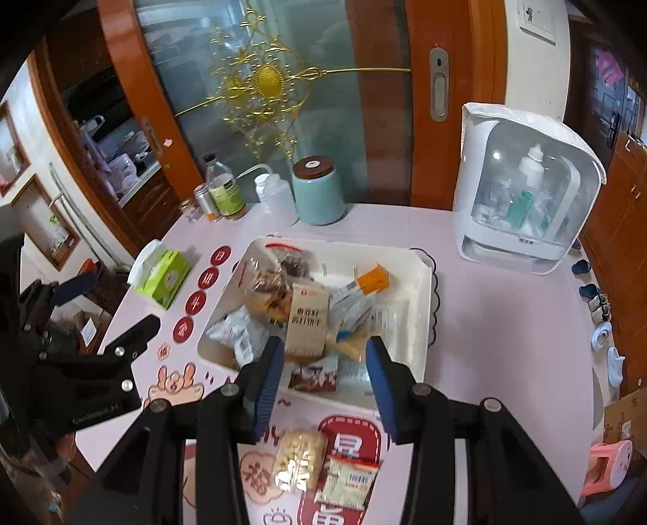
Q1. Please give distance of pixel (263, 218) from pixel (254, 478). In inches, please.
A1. 23.0 inches

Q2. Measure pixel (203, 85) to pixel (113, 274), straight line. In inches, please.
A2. 56.1 inches

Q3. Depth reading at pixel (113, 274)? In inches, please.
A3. 47.3 inches

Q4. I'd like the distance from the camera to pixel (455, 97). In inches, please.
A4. 13.1 inches

